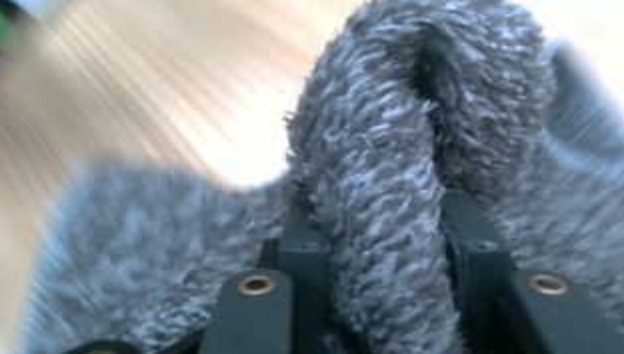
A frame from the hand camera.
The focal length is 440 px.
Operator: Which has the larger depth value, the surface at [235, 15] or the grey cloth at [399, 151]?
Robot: the surface at [235, 15]
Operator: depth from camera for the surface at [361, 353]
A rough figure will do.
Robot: 3 inches
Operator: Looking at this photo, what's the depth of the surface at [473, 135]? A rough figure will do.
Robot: 3 inches
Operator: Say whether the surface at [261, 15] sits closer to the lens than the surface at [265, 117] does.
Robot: no
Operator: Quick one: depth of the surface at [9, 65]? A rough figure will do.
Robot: 8 inches
